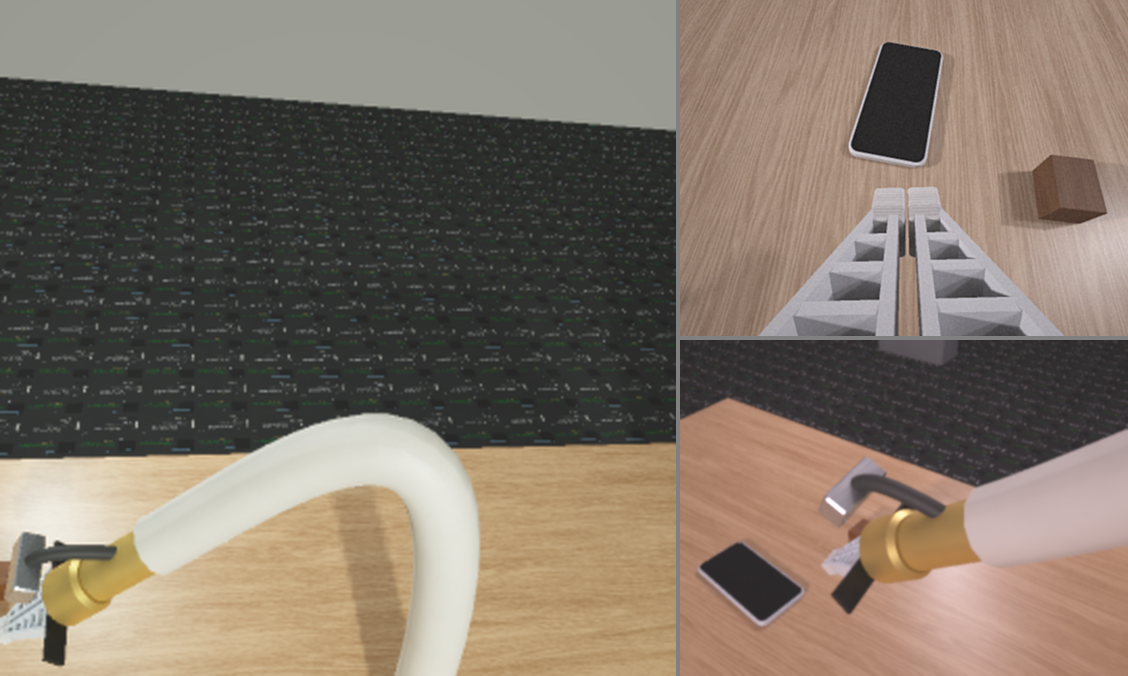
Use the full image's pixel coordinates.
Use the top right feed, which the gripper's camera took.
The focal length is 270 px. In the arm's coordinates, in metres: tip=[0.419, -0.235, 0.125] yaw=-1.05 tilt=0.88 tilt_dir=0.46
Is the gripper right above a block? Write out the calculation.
Block: pixel (1068, 190)
Where the gripper would land if lowered straight down: (896, 251)
Gap right in the image ~ 0.127 m
Gap up in the image ~ 0.038 m
Image right, in the arm's axes = (cos(yaw), sin(yaw)) = (cos(-1.05), sin(-1.05)) = (0.498, -0.867)
Image up, in the arm's axes = (-sin(yaw), cos(yaw)) = (0.867, 0.498)
Move = gap right * image right + gap up * image up = 0.127 * (0.498, -0.867) + 0.038 * (0.867, 0.498) = (0.096, -0.091) m
Target = tip + move = (0.419, -0.235) + (0.096, -0.091) = (0.515, -0.326) m
Distance to move = sqrt(0.096**2 + (-0.091)**2) = 0.132 m
Lined up (within 0.02 m)? 0.132 >= 0.02, so no
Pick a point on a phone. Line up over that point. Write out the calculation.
Phone: pixel (898, 106)
Where the gripper would land if lowered straight down: (896, 251)
Gap right in the image ~ 0.002 m
Gap up in the image ~ 0.132 m
Image right, in the arm's axes = (cos(yaw), sin(yaw)) = (cos(-1.05), sin(-1.05)) = (0.498, -0.867)
Image up, in the arm's axes = (-sin(yaw), cos(yaw)) = (0.867, 0.498)
Move = gap right * image right + gap up * image up = 0.002 * (0.498, -0.867) + 0.132 * (0.867, 0.498) = (0.115, 0.064) m
Target = tip + move = (0.419, -0.235) + (0.115, 0.064) = (0.534, -0.171) m
Distance to move = sqrt(0.115**2 + 0.064**2) = 0.132 m
Lined up before moving (within 0.02 m)? 0.132 >= 0.02, so no
